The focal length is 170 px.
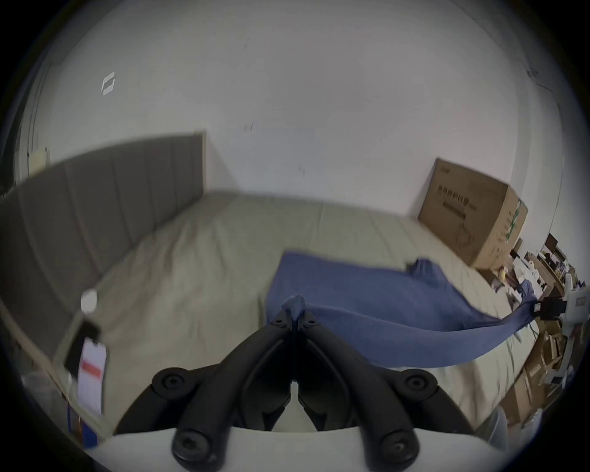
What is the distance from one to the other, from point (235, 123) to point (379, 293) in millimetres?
1038

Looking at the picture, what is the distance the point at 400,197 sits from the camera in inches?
41.04

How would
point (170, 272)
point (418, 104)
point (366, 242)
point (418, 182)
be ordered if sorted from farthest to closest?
1. point (418, 182)
2. point (418, 104)
3. point (366, 242)
4. point (170, 272)

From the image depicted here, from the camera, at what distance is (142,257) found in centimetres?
38.4

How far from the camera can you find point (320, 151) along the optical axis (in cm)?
90.9

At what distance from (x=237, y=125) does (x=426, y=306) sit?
1154 millimetres

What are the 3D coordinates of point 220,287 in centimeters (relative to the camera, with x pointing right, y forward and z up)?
(-16.9, 36.4, -11.5)

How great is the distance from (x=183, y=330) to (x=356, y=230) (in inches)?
27.99

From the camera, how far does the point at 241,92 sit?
28.17 inches

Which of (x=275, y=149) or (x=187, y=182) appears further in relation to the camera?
(x=275, y=149)

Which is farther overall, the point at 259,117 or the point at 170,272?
the point at 259,117

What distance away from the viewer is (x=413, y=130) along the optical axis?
0.800 metres

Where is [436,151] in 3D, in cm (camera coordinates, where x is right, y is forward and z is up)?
(97.9, 85.1, 59.6)

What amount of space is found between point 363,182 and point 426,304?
0.822 metres

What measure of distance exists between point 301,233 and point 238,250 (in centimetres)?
24.4

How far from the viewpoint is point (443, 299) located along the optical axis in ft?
1.251

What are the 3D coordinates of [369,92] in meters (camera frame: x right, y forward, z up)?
(0.423, 0.707, 0.822)

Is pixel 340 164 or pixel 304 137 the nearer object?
pixel 304 137

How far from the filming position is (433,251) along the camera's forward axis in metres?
0.673

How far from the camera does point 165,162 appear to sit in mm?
526

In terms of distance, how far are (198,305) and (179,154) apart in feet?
2.197

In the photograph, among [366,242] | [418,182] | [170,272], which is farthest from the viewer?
[418,182]

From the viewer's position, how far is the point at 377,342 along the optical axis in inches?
10.85
